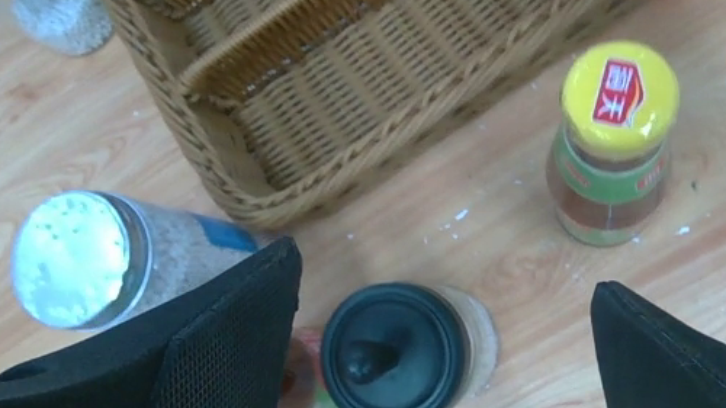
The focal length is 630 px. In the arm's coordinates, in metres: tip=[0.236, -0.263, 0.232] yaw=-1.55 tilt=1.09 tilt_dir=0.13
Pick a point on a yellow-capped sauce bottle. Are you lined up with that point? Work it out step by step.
Yellow-capped sauce bottle: pixel (610, 140)
Spot straight below the gripper: (525, 322)
Gap right in the image ≈ 0.042 m
Gap up in the image ≈ 0.043 m
Image right, in the arm's axes = (cos(yaw), sin(yaw)) = (cos(-1.55), sin(-1.55)) = (0.021, -1.000)
Image up, in the arm's axes = (-sin(yaw), cos(yaw)) = (1.000, 0.021)
Move = gap right × image right + gap up × image up = 0.042 × (0.021, -1.000) + 0.043 × (1.000, 0.021) = (0.044, -0.041) m
Goal = tip + move = (0.236, -0.263) + (0.044, -0.041) = (0.280, -0.304) m
Distance to move = √(0.044² + (-0.041)²) = 0.060 m
Lined up (within 0.02 m)? 0.060 ≥ 0.02, so no
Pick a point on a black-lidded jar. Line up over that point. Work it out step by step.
Black-lidded jar: pixel (395, 355)
Spot straight below the gripper: (525, 322)
Gap right in the image ≈ -0.041 m
Gap up in the image ≈ -0.018 m
Image right, in the arm's axes = (cos(yaw), sin(yaw)) = (cos(-1.55), sin(-1.55)) = (0.021, -1.000)
Image up, in the arm's axes = (-sin(yaw), cos(yaw)) = (1.000, 0.021)
Move = gap right × image right + gap up × image up = -0.041 × (0.021, -1.000) + (-0.018) × (1.000, 0.021) = (-0.019, 0.041) m
Goal = tip + move = (0.236, -0.263) + (-0.019, 0.041) = (0.217, -0.222) m
Distance to move = √((-0.019)² + 0.041²) = 0.045 m
Lined up to begin with (within 0.02 m)? 0.045 ≥ 0.02, so no
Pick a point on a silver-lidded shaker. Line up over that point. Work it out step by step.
Silver-lidded shaker: pixel (80, 259)
Spot straight below the gripper: (525, 322)
Gap right in the image ≈ -0.164 m
Gap up in the image ≈ 0.016 m
Image right, in the arm's axes = (cos(yaw), sin(yaw)) = (cos(-1.55), sin(-1.55)) = (0.021, -1.000)
Image up, in the arm's axes = (-sin(yaw), cos(yaw)) = (1.000, 0.021)
Move = gap right × image right + gap up × image up = -0.164 × (0.021, -1.000) + 0.016 × (1.000, 0.021) = (0.013, 0.164) m
Goal = tip + move = (0.236, -0.263) + (0.013, 0.164) = (0.249, -0.099) m
Distance to move = √(0.013² + 0.164²) = 0.165 m
Lined up to begin with (within 0.02 m)? 0.165 ≥ 0.02, so no
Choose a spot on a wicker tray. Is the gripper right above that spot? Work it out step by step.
Wicker tray: pixel (254, 169)
Spot straight below the gripper: (525, 322)
Gap right in the image ≈ -0.160 m
Gap up in the image ≈ 0.088 m
Image right, in the arm's axes = (cos(yaw), sin(yaw)) = (cos(-1.55), sin(-1.55)) = (0.021, -1.000)
Image up, in the arm's axes = (-sin(yaw), cos(yaw)) = (1.000, 0.021)
Move = gap right × image right + gap up × image up = -0.160 × (0.021, -1.000) + 0.088 × (1.000, 0.021) = (0.085, 0.162) m
Goal = tip + move = (0.236, -0.263) + (0.085, 0.162) = (0.321, -0.101) m
Distance to move = √(0.085² + 0.162²) = 0.183 m
Lined up (within 0.02 m)? 0.183 ≥ 0.02, so no
